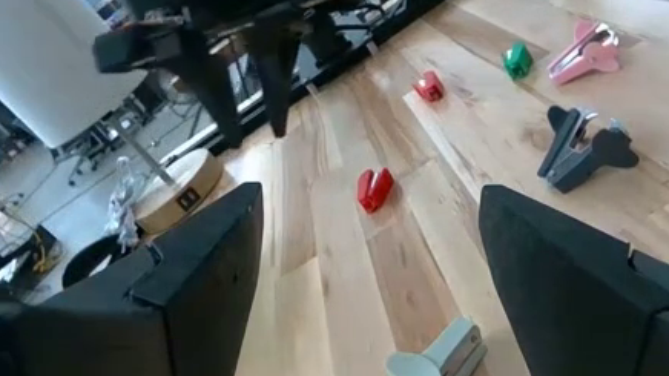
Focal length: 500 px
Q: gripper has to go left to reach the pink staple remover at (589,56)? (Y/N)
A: N.
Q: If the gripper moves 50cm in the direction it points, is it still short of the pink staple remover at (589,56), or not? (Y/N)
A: N.
